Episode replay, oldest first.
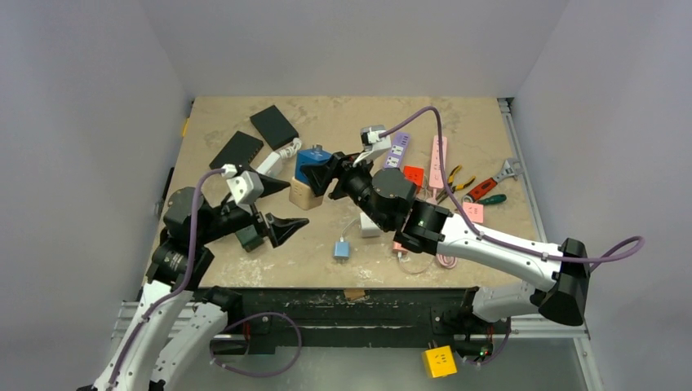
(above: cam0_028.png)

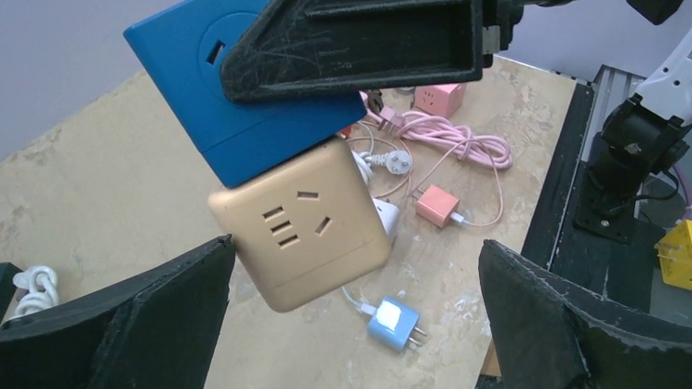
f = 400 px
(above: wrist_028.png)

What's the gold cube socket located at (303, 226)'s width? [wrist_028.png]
About 0.054m, judging by the image.
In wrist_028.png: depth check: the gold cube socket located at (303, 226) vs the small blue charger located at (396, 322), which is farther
It would be the small blue charger.
